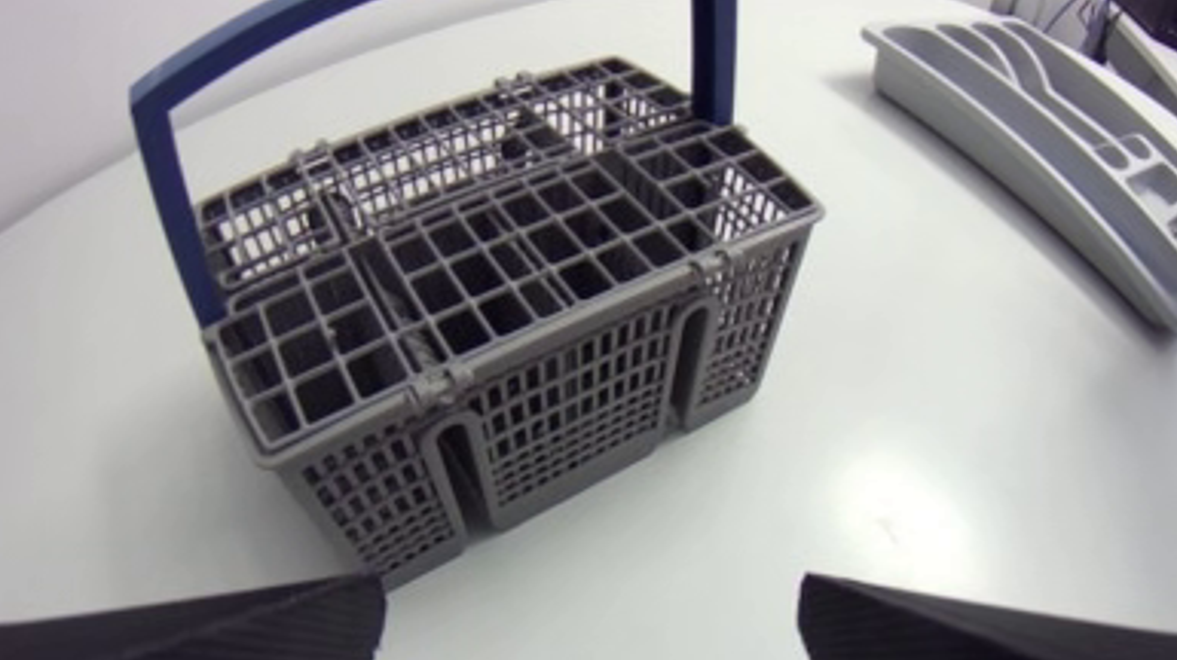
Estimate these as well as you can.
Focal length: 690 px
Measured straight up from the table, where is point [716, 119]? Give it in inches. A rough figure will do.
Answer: 5 in
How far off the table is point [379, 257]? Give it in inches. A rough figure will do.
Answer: 5 in
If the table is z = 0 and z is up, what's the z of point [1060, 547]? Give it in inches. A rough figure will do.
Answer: 0 in
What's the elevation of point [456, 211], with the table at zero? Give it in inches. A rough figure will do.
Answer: 5 in
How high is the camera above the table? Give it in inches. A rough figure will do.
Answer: 11 in
